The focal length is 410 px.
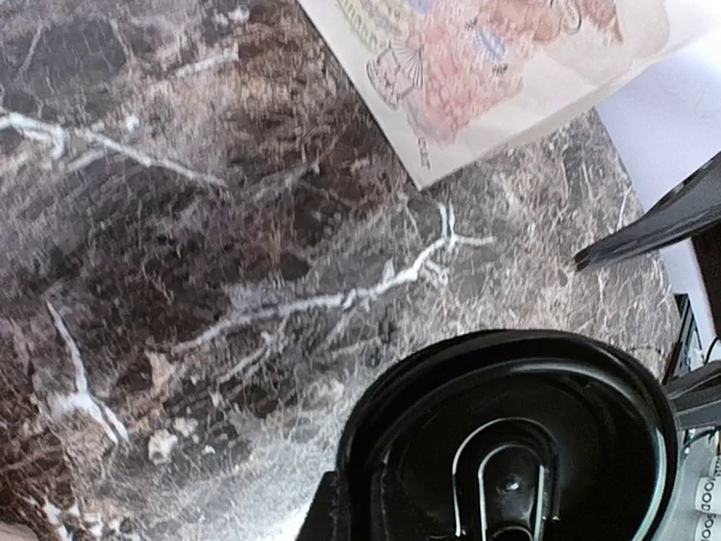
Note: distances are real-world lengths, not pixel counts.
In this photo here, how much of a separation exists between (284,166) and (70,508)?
0.683 ft

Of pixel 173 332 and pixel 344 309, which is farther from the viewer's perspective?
pixel 344 309

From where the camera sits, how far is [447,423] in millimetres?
96

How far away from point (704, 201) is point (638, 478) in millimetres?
83

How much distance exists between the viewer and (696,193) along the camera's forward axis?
0.10 meters

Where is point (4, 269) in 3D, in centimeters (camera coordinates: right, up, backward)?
(-16.2, 0.0, -13.8)

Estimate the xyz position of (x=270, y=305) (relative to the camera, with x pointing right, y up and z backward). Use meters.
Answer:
(-0.045, -0.018, -0.202)

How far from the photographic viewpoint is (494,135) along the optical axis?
0.21 meters

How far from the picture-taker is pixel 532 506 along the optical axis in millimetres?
96

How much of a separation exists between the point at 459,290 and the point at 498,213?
0.265 ft

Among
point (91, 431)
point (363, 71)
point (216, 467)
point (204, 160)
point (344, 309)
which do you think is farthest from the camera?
point (363, 71)

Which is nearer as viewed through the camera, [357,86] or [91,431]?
[91,431]

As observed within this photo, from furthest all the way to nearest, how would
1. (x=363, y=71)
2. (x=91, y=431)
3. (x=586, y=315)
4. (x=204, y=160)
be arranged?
(x=586, y=315) → (x=363, y=71) → (x=204, y=160) → (x=91, y=431)

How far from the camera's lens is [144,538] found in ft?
0.47

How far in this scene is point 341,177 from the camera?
239mm

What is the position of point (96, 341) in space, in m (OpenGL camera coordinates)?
(-0.118, -0.032, -0.156)

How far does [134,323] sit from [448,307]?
0.18 m

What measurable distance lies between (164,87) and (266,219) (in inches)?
3.77

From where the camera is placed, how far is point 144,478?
153 millimetres

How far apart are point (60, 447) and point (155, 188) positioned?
0.13 metres

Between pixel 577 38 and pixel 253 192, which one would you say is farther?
pixel 253 192

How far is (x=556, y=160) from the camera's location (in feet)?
1.23

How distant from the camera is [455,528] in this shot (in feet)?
0.33
